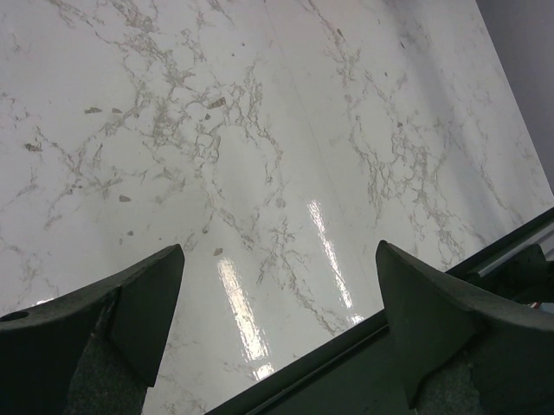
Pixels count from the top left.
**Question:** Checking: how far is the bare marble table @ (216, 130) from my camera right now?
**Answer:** Maybe 37.8 centimeters.

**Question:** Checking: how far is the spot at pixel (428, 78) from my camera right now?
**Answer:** Maybe 56.7 centimeters.

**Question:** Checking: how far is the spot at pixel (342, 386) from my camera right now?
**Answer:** Maybe 38.0 centimeters.

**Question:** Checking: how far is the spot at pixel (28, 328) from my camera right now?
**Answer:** Maybe 6.0 centimeters.

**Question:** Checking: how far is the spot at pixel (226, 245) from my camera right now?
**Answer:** Maybe 35.7 centimeters.

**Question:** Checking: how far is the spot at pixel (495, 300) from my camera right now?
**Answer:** Maybe 8.5 centimeters.

